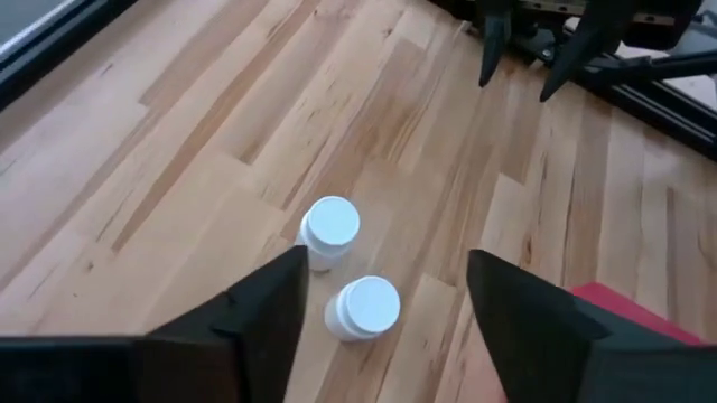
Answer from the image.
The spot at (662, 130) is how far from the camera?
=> I'd say 0.499m.
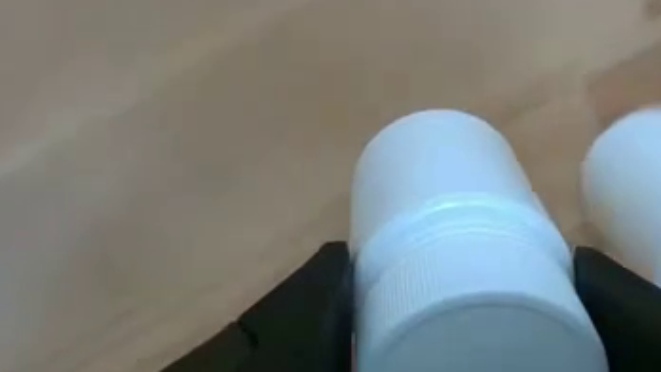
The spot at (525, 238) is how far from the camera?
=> I'd say 0.093m.
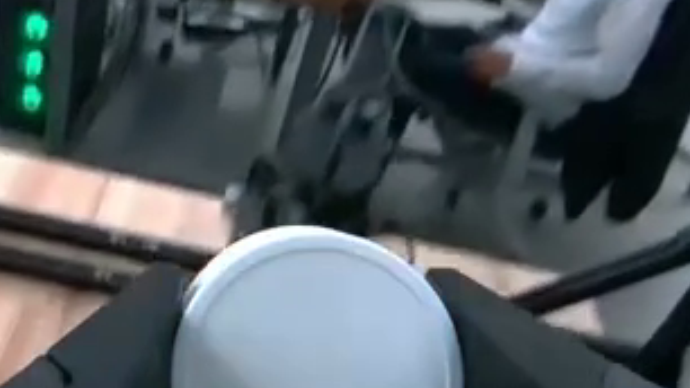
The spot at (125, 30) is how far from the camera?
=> I'd say 2.361m.
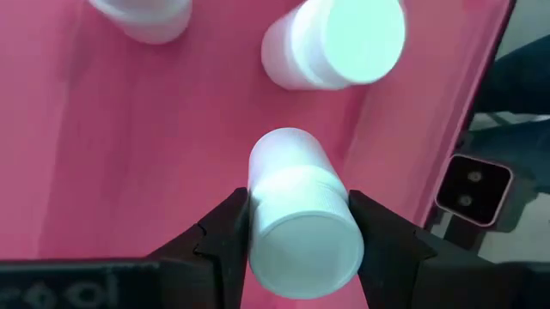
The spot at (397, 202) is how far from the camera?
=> I'd say 0.146m.
